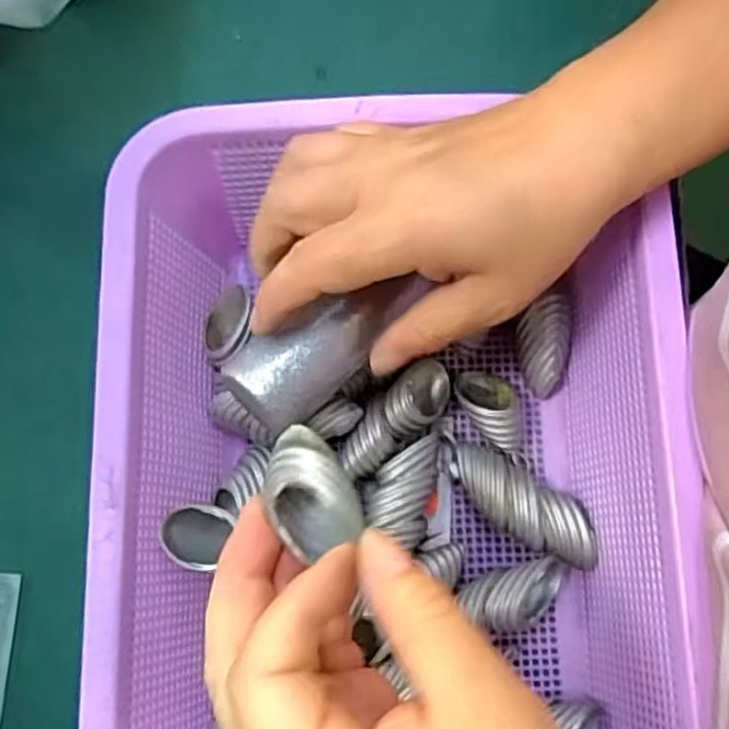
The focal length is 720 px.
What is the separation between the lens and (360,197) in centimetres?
25.5

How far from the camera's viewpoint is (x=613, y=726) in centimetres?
28.3

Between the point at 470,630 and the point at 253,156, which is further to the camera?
the point at 253,156

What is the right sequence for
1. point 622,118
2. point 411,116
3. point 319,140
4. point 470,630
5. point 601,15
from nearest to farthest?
point 470,630 < point 622,118 < point 319,140 < point 411,116 < point 601,15

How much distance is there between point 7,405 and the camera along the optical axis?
0.361 metres

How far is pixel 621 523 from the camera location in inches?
11.97

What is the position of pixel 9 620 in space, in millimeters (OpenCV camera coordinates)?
(-164, 118, 331)

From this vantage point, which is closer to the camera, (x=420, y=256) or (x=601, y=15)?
(x=420, y=256)

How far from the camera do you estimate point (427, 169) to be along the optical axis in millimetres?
247

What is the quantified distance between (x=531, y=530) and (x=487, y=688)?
149 mm

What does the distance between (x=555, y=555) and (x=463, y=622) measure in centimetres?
14.3

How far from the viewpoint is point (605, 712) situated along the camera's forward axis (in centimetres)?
29.0

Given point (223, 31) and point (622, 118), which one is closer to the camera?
point (622, 118)

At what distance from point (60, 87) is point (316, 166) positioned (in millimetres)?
215

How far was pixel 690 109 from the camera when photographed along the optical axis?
246mm

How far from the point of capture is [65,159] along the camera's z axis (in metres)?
0.396

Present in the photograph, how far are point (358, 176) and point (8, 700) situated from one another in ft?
0.907

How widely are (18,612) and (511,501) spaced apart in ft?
0.766

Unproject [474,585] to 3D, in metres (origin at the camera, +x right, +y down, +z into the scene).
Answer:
(0.048, 0.096, 0.305)

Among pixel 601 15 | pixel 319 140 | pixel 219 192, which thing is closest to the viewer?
pixel 319 140

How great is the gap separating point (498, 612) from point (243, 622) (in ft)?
0.478

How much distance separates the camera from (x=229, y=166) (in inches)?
12.62

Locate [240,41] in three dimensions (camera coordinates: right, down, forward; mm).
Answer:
(-67, -175, 411)
